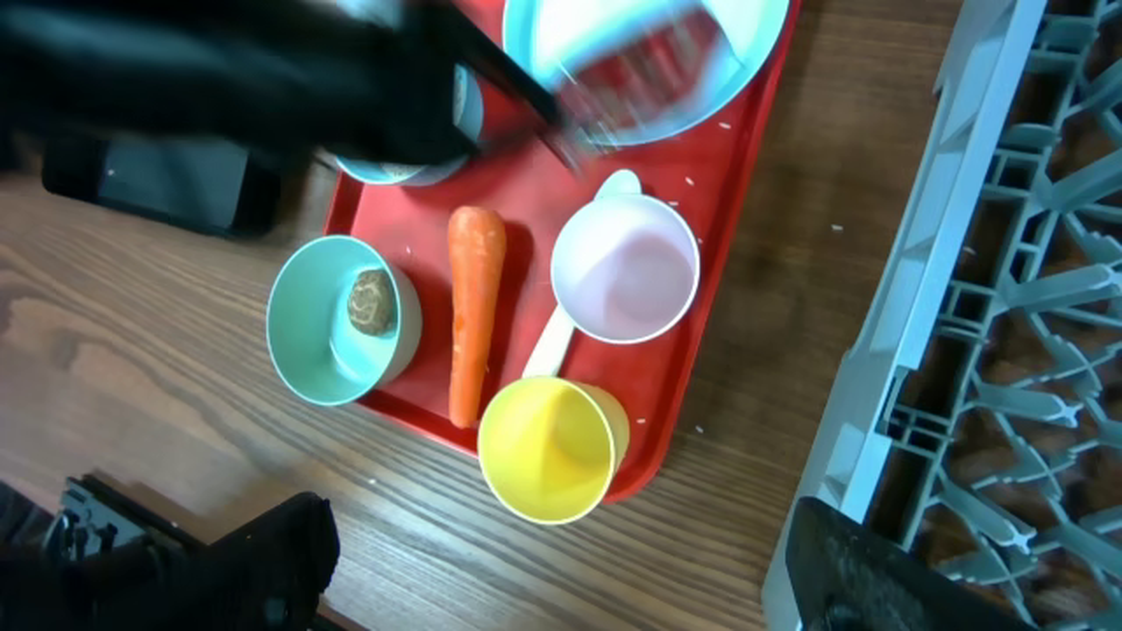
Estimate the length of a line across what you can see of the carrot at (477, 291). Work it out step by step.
Physical size ≈ 14.3 cm
Endpoints: (477, 207), (477, 418)
Size in the image = 418 - 207 = 211 px
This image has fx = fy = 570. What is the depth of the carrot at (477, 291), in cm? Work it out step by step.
Depth = focal length · physical size / size in the image = 570 · 14.3 / 211 = 38.6 cm
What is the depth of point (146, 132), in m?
0.183
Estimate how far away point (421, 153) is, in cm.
22.0
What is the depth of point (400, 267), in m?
0.433
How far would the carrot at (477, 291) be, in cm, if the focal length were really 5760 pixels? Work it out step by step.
Depth = focal length · physical size / size in the image = 5760 · 14.3 / 211 = 390.4 cm
